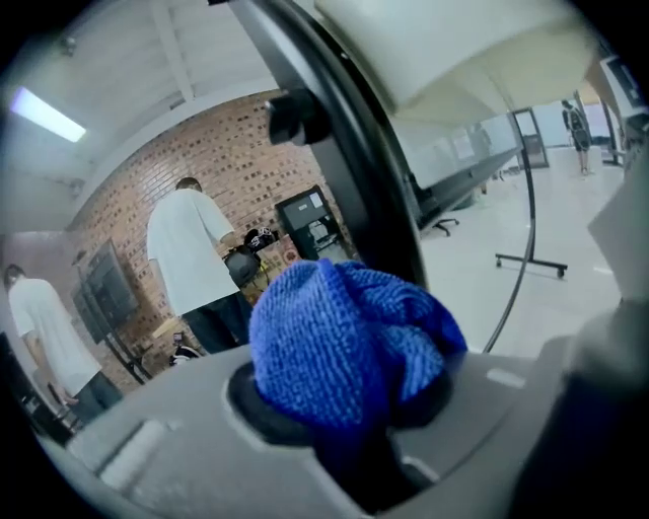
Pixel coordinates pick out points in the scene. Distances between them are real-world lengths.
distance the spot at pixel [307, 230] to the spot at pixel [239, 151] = 41 in
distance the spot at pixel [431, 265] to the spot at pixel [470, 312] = 25 in
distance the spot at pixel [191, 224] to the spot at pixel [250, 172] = 37 in
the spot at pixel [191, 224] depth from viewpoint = 20 in
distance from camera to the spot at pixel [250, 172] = 46 in
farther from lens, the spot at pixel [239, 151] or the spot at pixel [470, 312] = the spot at pixel [239, 151]
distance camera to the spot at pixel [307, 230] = 42 in
